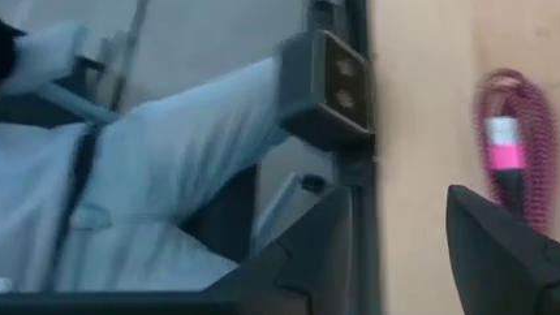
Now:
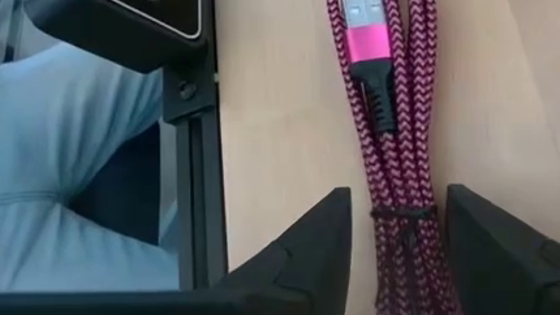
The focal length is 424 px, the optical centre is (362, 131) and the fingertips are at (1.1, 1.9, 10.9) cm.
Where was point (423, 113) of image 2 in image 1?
[544, 207]
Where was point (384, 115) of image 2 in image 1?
[516, 207]
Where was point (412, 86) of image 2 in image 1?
[536, 186]
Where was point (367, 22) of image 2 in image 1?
[506, 141]
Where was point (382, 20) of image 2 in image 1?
[517, 140]
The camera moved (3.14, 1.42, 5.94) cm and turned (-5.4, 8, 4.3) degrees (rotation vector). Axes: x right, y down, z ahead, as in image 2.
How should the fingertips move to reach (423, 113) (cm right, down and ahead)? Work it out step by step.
Same point in image 1: (544, 207)
Lens distortion: small
Corrected for the turn = (544, 207) rotated by (5.4, -8, -4.3) degrees = (479, 153)
Parallax in x = 479 − 423 = 56 px
Pixels from centre = 479 − 362 = 117 px
Depth = (focal length × move right − pixels from centre × move ahead) ÷ parallax = (424 × 3.14 − 117 × 5.94) ÷ 56 = (1331.36 − 694.98) ÷ 56 = 636.38 ÷ 56 = 11.4 cm
Right of the camera = (x − centre x) × depth ÷ focal length = (423 − 362) × 11.4 ÷ 424 = 1.6 cm
Down from the camera = (y − centre y) × depth ÷ focal length = (113 − 131) × 11.4 ÷ 424 = -0.5 cm
Offset = (right, down, depth) − fingertips = (1.6, -0.5, 11.4) − (1.1, 1.9, 10.9) = (0.5, -2.4, 0.5) cm
Between the fingers? no
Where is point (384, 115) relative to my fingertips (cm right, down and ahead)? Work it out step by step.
Same point in image 1: (516, 207)
Lens distortion: small
Corrected for the turn = (516, 207) rotated by (5.4, -8, -4.3) degrees = (454, 155)
Parallax in x = 454 − 384 = 70 px
Pixels from centre = 454 − 362 = 92 px
Depth = (focal length × move right − pixels from centre × move ahead) ÷ parallax = (424 × 3.14 − 92 × 5.94) ÷ 70 = (1331.36 − 546.48) ÷ 70 = 784.88 ÷ 70 = 11.2 cm
Right of the camera = (x − centre x) × depth ÷ focal length = (384 − 362) × 11.2 ÷ 424 = 0.6 cm
Down from the camera = (y − centre y) × depth ÷ focal length = (115 − 131) × 11.2 ÷ 424 = -0.4 cm
Offset = (right, down, depth) − fingertips = (0.6, -0.4, 11.2) − (1.1, 1.9, 10.9) = (-0.5, -2.3, 0.3) cm
Between the fingers? no
